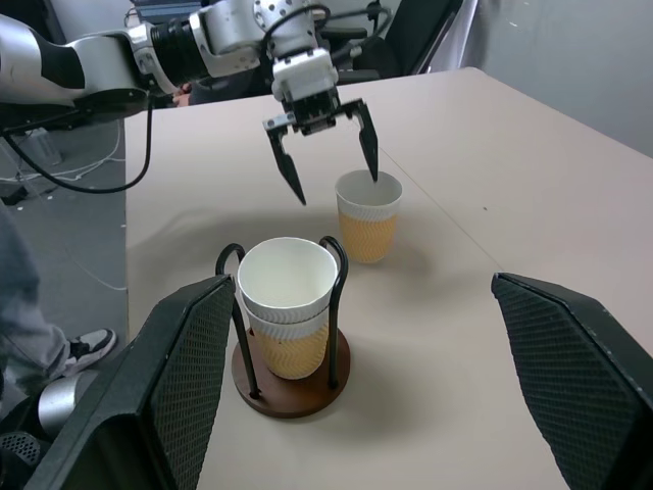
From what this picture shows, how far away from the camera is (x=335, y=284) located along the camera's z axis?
0.272 meters

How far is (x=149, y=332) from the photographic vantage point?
7.0 centimetres

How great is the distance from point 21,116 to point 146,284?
0.193 metres

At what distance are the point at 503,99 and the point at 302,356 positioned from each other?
2.517 feet

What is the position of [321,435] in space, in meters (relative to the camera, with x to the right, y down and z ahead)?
(-0.001, 0.148, 0.313)

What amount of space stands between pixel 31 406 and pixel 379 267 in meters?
0.400

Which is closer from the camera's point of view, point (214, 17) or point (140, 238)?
point (214, 17)

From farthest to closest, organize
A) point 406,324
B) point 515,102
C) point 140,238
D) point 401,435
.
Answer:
point 515,102 > point 140,238 > point 406,324 > point 401,435

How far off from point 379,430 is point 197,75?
37.4cm

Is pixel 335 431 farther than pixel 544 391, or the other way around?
pixel 335 431

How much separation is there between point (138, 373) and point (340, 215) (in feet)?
1.260

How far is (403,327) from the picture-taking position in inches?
15.39

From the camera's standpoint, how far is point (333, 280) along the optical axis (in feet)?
0.953

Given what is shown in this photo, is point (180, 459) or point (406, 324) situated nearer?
point (180, 459)

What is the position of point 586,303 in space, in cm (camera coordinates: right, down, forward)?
(5.0, 1.1, 7.6)

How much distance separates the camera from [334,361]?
32.1 centimetres

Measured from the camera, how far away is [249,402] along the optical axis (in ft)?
1.072

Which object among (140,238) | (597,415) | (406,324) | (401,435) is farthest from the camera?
(140,238)

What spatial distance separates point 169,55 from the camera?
0.388 m

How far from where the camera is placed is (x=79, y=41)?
14.21 inches

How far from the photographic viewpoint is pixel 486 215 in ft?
1.723

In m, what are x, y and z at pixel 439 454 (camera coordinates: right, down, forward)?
(0.088, 0.158, 0.303)

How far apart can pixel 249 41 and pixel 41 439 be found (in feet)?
1.441
